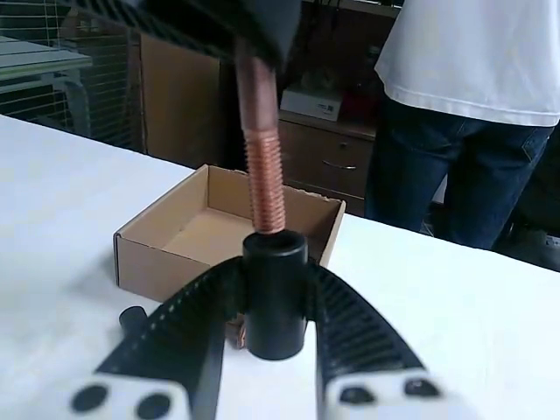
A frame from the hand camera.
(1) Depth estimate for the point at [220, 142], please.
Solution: Approximately 151.6 cm.
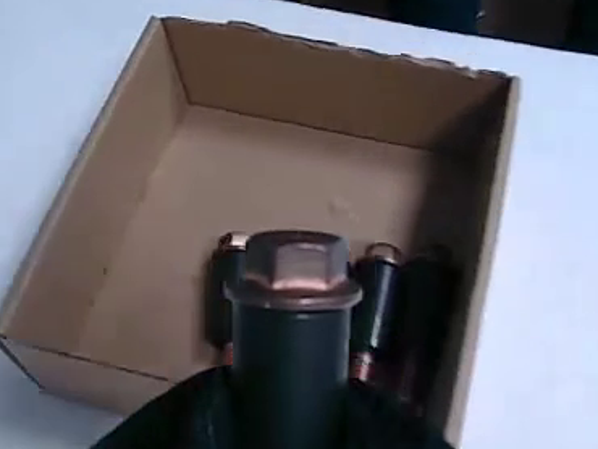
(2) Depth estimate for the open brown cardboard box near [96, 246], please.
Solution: Approximately 29.1 cm.
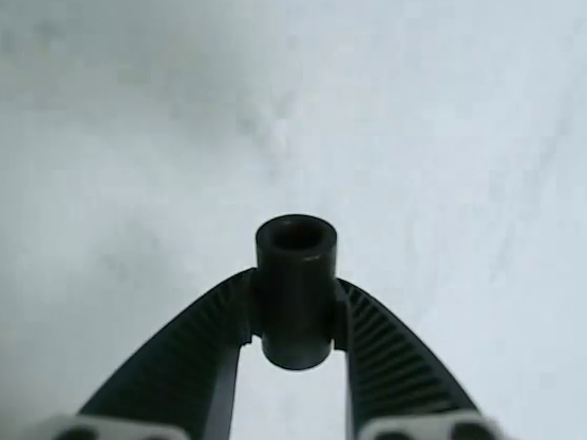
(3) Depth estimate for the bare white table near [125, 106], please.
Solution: Approximately 18.4 cm.
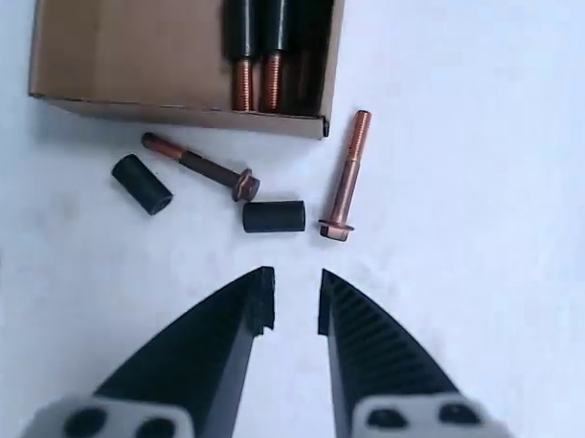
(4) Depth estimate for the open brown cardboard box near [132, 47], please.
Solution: Approximately 26.6 cm.
